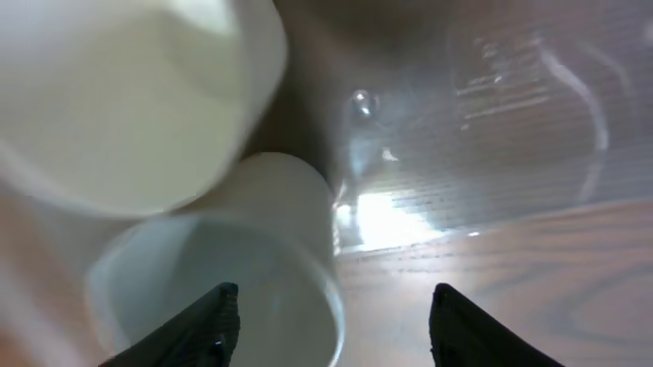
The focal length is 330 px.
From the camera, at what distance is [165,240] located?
120 mm

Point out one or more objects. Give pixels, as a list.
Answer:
- white cup (230, 259)

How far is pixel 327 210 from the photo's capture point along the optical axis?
0.165 m

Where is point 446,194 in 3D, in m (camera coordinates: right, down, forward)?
(0.061, 0.005, 0.172)

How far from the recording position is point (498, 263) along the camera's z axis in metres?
0.187

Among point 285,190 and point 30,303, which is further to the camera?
point 30,303

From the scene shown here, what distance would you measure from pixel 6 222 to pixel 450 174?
27.2 cm

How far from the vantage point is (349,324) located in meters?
0.217

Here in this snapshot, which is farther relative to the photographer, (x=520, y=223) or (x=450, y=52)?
(x=520, y=223)

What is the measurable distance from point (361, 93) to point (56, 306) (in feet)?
0.859

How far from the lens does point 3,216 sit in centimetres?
20.7

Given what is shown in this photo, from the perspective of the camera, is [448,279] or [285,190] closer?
[285,190]

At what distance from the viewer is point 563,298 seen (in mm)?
193

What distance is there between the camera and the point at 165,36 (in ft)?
0.468

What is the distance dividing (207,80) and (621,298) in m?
0.256

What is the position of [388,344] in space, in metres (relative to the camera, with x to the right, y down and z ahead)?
(0.039, 0.107, 0.221)

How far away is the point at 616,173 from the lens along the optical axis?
0.160m

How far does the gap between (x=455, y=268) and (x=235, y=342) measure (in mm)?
139
